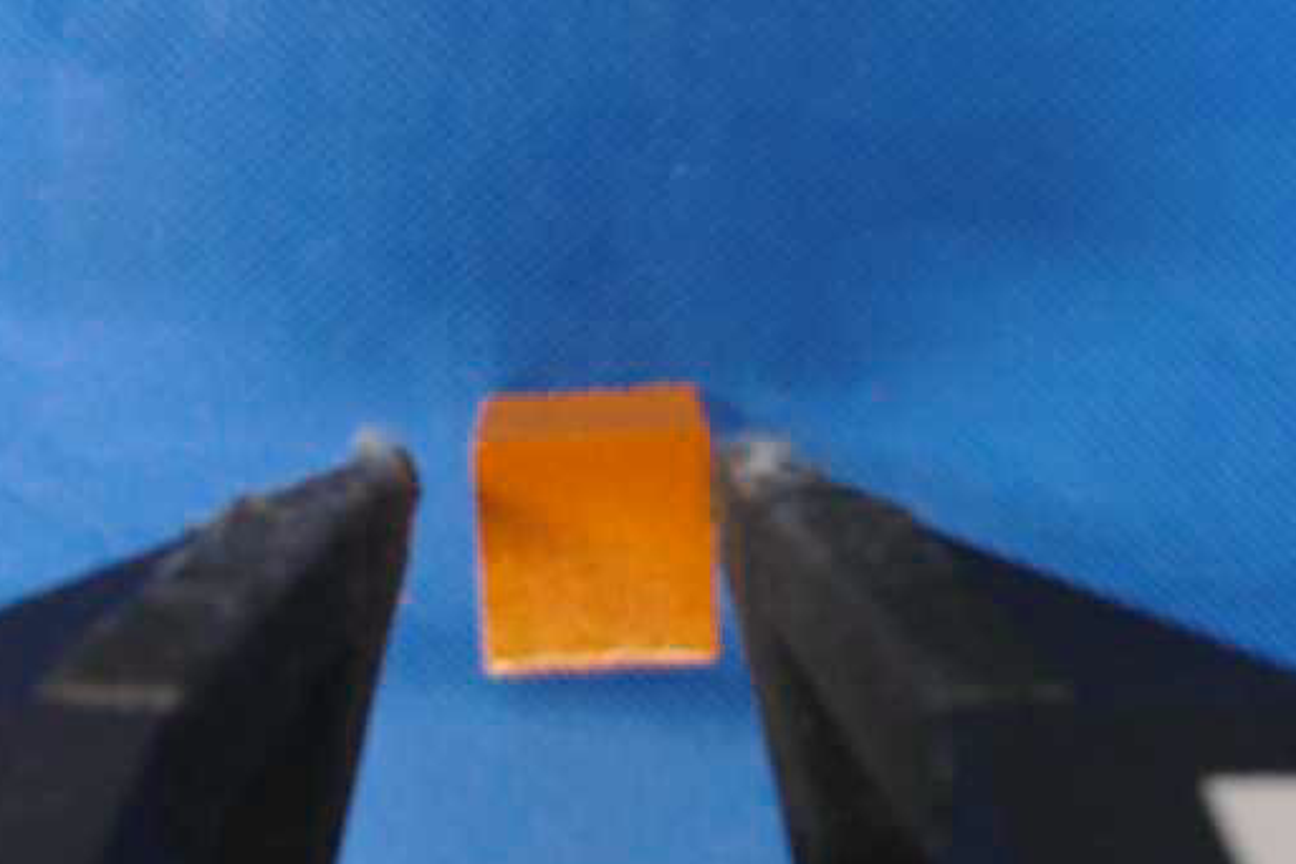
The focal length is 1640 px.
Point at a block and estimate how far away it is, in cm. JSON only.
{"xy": [594, 529], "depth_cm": 17.2}
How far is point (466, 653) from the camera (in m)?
0.198
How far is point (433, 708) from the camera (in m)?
0.200
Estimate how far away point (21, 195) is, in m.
0.186
